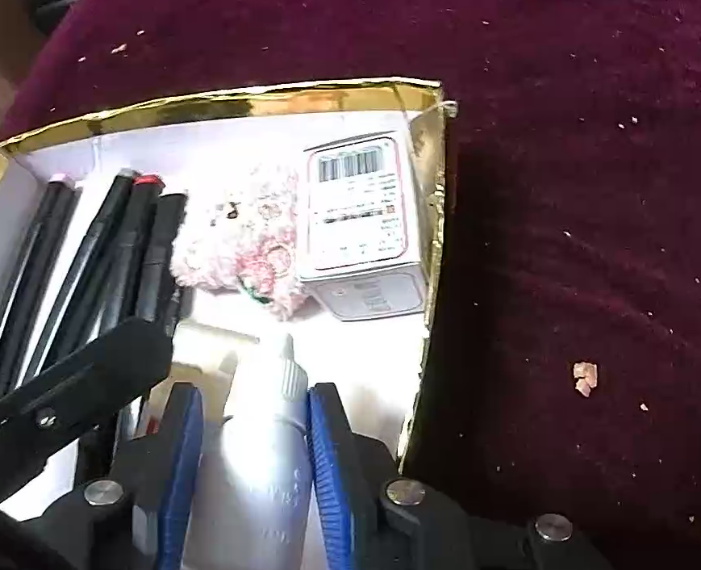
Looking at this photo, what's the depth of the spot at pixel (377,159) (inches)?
Maybe 5.4in.
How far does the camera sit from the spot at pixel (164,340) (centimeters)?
Somewhere near 12.1cm.
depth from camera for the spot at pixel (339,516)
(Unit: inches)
Somewhere near 3.1in.
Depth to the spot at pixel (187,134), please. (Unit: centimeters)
Around 17.7cm.
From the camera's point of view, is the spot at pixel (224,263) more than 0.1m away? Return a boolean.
True
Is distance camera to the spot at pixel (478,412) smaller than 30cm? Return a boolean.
True
